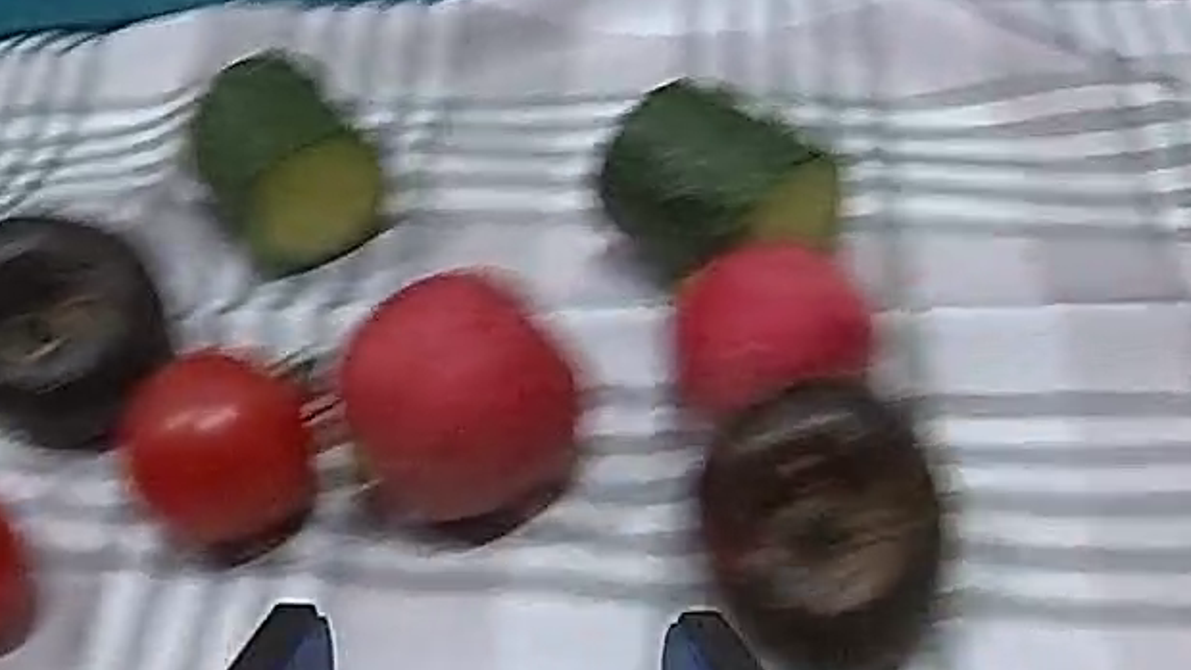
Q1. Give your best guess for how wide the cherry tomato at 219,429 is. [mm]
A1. 31 mm

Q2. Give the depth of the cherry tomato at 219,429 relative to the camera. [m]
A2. 0.228 m

